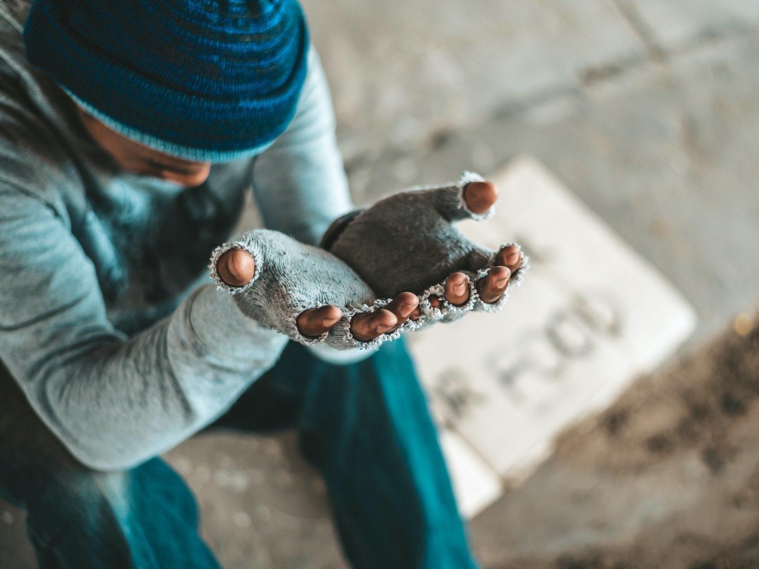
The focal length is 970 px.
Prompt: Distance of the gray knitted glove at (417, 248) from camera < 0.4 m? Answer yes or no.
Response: no

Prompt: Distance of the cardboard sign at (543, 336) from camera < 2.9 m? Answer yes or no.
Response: yes

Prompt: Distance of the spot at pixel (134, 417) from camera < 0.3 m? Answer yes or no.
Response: no

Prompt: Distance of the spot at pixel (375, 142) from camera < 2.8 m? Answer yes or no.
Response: yes

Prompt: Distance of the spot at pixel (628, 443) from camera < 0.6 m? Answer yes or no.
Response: no

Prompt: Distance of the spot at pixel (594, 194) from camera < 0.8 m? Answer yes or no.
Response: no

